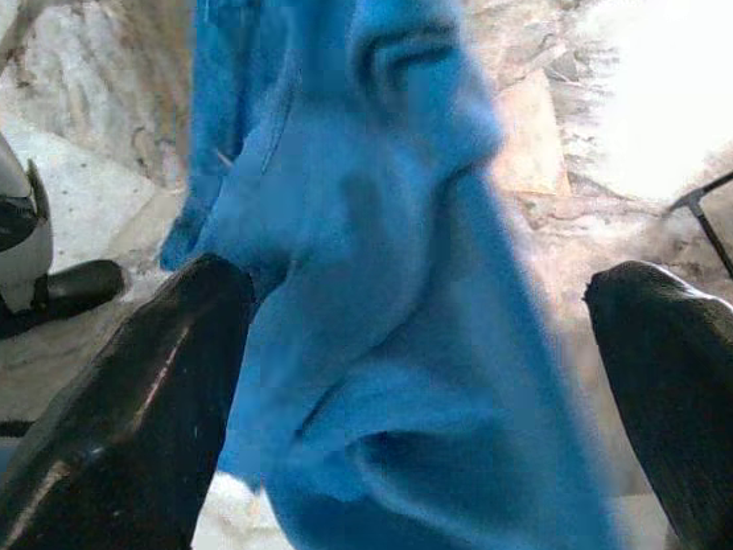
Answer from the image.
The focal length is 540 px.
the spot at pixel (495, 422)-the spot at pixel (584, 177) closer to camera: spot at pixel (495, 422)
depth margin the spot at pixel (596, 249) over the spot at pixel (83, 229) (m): 0.25
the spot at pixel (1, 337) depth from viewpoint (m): 0.73
